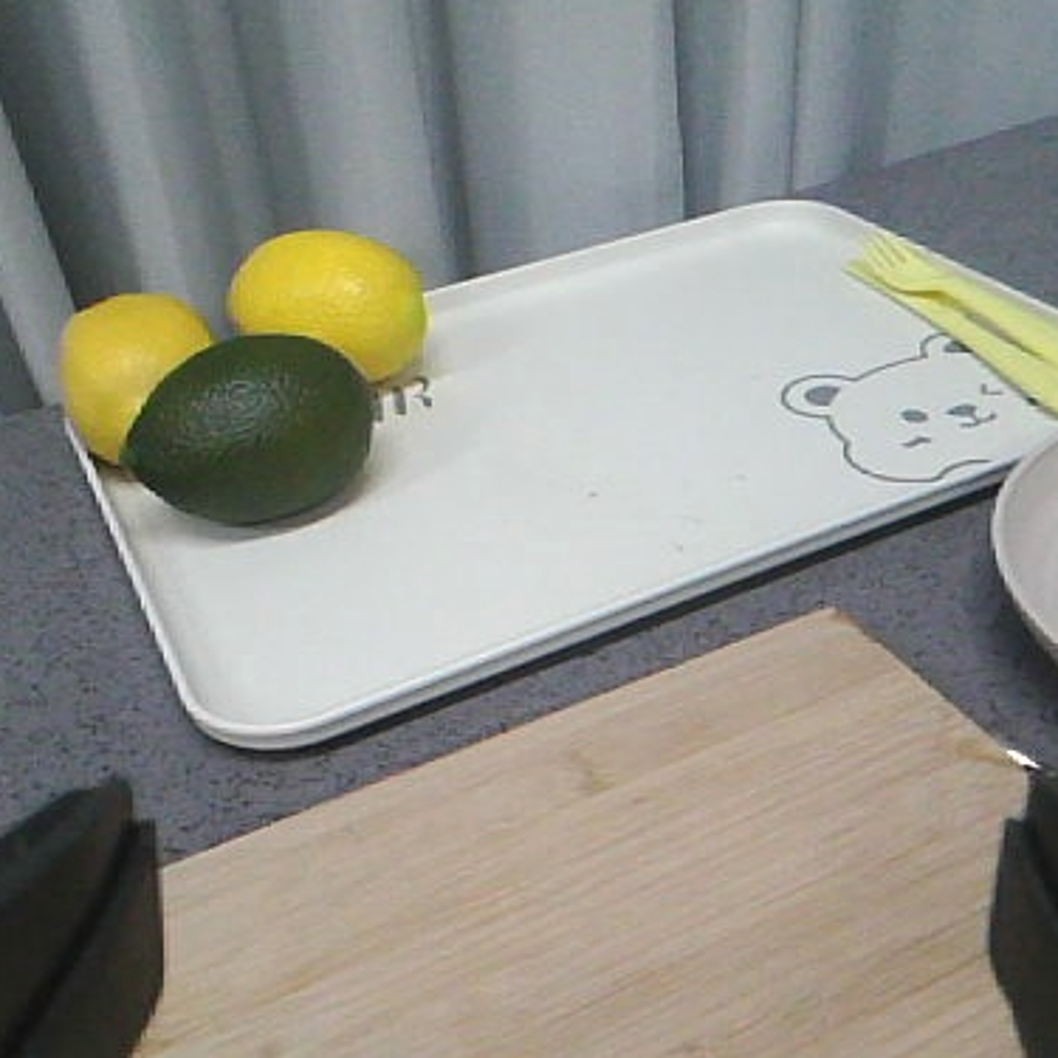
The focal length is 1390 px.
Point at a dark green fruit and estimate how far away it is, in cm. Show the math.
Position in the image: (252, 433)
Endpoints: (131, 430), (371, 430)
Size in pixels = 371 - 131 = 240 px
Actual size ≈ 8.2 cm
Distance from the camera = focal length × actual size / size in pixels = 1390 × 8.2 / 240 = 47.5 cm
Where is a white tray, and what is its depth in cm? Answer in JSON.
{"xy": [647, 418], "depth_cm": 55.4}
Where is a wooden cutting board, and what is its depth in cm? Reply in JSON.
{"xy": [616, 997], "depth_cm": 30.8}
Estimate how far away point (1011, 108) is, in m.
0.818
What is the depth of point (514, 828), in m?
0.354
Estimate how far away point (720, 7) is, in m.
0.695
